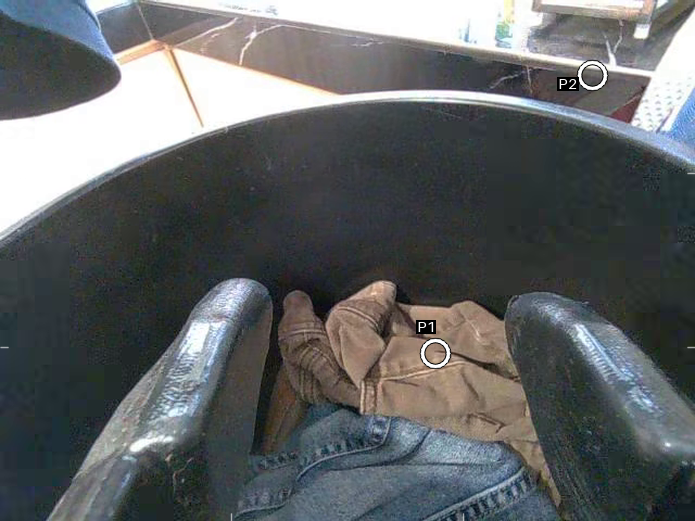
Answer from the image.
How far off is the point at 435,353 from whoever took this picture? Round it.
0.28 m
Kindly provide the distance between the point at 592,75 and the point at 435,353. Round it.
0.30 m
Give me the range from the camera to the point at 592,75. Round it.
0.39 m
